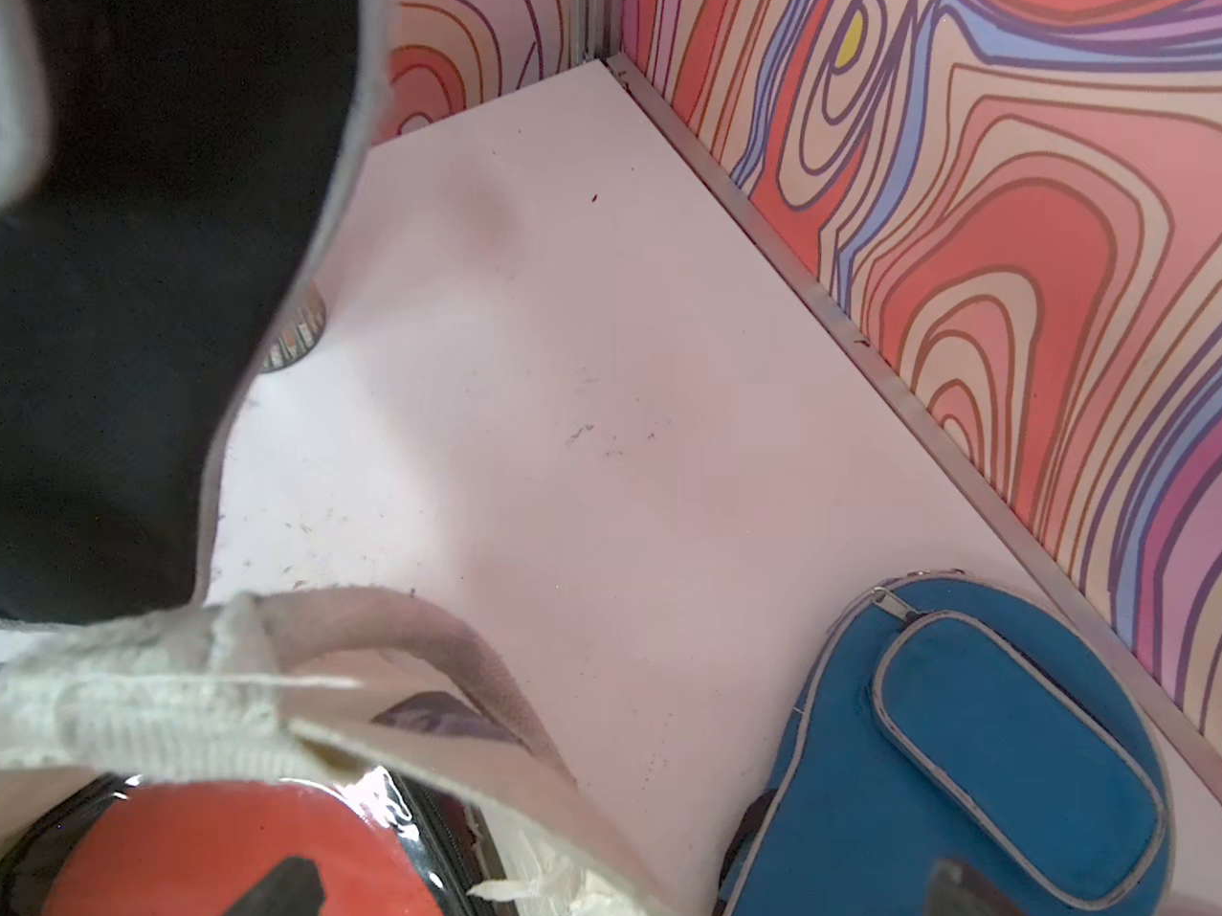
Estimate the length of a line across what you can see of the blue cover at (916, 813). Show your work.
Physical size ≈ 25.7 cm
Endpoints: (723, 905), (1137, 710)
Apparent size = √((1137 - 723)² + (905 - 710)²) = 458 px
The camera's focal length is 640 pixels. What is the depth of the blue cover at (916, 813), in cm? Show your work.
Distance from the camera = focal length × physical size / apparent size = 640 × 25.7 / 458 = 35.9 cm
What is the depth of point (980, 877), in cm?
9.0
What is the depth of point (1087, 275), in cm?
36.3
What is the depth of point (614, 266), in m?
0.499
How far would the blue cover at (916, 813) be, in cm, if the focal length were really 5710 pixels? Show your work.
Distance from the camera = focal length × physical size / apparent size = 5710 × 25.7 / 458 = 320.4 cm
